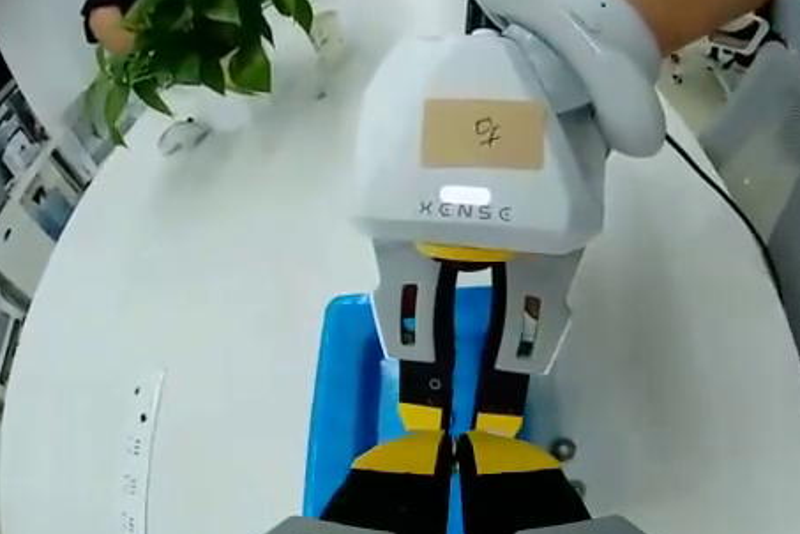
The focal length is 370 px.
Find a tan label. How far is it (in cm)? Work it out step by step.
Location: (467, 133)
Opposite edges: (422, 132), (544, 136)
Size in pixels = √((544 - 422)² + (136 - 132)²) = 122 px
Real size ≈ 2.6 cm
Distance = focal length × real size / size in pixels = 370 × 2.6 / 122 = 7.9 cm
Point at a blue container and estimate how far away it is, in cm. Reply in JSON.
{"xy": [357, 419], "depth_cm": 22.9}
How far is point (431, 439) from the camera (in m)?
0.110
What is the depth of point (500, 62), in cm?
7.5
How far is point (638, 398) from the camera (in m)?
0.217
